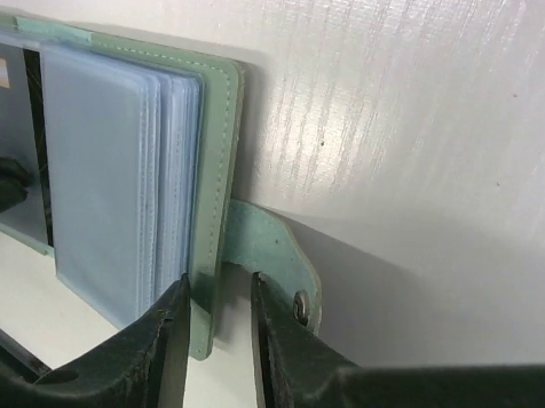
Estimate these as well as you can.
Input: How far away from the viewer does the spot at (292, 273) sit?
(A) 6.1 cm
(B) 27.8 cm
(C) 13.1 cm
Output: C
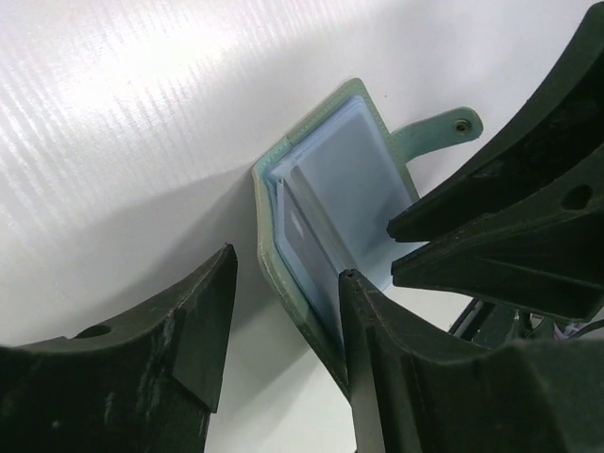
Input: How far away from the viewer does the spot at (533, 169) sit?
(A) 30.8 cm
(B) 11.0 cm
(C) 15.5 cm
(D) 21.9 cm
Output: C
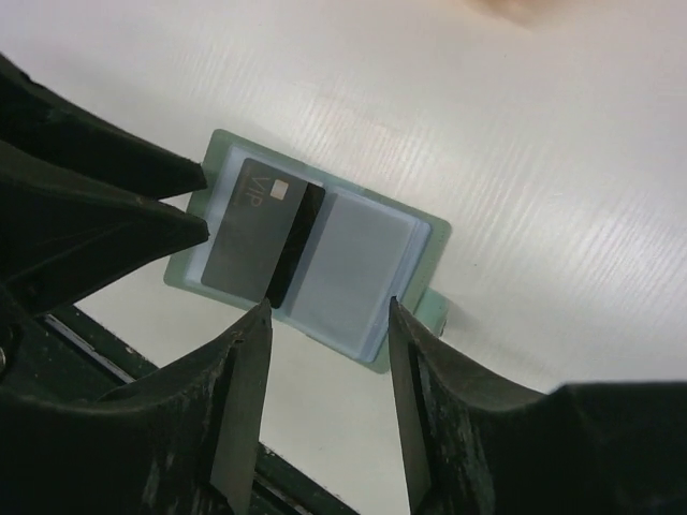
Input: How far away from the viewer does the spot at (341, 431) sit?
(A) 60.9 cm
(B) 27.8 cm
Output: B
